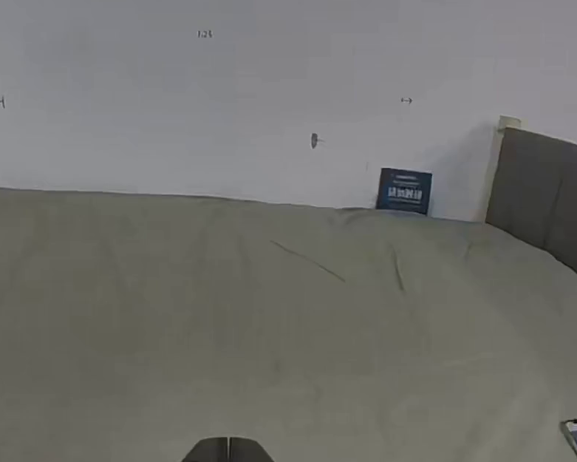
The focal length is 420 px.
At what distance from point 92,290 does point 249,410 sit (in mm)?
322

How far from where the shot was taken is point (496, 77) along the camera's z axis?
1.220m

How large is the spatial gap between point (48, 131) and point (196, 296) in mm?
861

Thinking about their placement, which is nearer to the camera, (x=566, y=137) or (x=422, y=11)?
(x=422, y=11)

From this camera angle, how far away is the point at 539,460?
0.361m

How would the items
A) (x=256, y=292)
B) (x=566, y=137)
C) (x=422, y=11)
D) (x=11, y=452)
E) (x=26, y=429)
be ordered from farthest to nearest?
(x=566, y=137) > (x=422, y=11) > (x=256, y=292) > (x=26, y=429) > (x=11, y=452)

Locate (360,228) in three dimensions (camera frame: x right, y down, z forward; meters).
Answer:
(0.175, -0.008, 1.005)

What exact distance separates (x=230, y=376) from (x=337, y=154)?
0.914m

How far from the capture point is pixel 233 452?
0.095 meters

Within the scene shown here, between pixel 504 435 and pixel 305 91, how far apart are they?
1.011 m

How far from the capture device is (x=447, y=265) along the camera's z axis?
0.828 metres

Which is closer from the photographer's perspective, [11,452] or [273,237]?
[11,452]

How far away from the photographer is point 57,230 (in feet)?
2.554

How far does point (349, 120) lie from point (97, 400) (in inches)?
41.31

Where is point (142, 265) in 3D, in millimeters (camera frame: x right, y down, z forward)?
(-244, 57, 675)

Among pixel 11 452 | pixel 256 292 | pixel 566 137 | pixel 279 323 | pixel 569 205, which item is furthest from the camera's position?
pixel 566 137

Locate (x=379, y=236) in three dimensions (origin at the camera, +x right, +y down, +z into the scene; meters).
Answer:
(0.209, 0.012, 0.953)

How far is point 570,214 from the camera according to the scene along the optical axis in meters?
0.875

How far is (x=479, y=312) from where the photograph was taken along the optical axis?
65.2 cm

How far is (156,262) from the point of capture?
2.258 feet

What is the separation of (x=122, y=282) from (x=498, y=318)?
1.996 feet

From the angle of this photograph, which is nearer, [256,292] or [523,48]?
[256,292]

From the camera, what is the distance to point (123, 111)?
1.118 meters
